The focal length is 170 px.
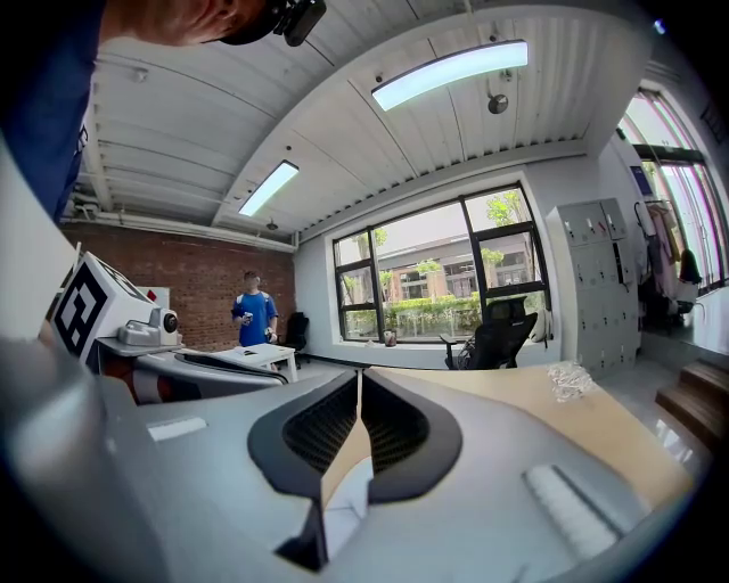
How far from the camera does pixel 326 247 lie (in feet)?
10.521

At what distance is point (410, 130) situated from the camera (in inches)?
53.28

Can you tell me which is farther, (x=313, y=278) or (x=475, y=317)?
(x=313, y=278)

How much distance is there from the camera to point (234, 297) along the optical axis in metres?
2.534

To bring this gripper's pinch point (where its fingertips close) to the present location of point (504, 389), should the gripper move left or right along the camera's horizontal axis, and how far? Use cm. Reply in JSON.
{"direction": "right", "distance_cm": 50.1}

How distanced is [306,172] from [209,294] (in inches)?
94.27

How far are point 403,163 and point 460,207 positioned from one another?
1.048 m

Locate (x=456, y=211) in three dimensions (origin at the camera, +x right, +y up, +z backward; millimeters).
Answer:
(1356, 1074, -2214)

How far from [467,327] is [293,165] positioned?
283.0 cm

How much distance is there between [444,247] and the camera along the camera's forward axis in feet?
7.603

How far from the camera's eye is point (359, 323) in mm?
3062

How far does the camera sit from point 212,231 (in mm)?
2069

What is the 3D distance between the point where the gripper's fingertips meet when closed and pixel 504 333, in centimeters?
118.6

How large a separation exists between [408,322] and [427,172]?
222.5cm

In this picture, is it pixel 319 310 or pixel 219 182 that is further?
pixel 319 310

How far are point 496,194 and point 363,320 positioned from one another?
290.7 centimetres

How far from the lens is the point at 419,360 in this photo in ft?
7.029

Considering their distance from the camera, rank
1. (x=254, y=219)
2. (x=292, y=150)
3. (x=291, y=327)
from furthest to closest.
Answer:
(x=291, y=327), (x=254, y=219), (x=292, y=150)

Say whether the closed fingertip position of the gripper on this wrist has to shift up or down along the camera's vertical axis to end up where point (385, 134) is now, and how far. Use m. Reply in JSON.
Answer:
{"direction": "up", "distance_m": 1.587}

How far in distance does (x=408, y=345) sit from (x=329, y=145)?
2734 millimetres

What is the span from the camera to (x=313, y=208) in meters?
2.695

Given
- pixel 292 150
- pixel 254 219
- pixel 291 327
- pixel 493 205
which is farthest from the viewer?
pixel 291 327

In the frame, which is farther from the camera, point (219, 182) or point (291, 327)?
point (291, 327)

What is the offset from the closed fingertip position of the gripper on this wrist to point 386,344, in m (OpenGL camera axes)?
(0.360, -0.877, -2.424)

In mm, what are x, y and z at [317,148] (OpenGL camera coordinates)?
(-494, 1441, -1495)

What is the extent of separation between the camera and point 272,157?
1469 mm

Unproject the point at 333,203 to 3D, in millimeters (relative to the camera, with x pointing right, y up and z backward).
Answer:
(-500, 1325, -2607)
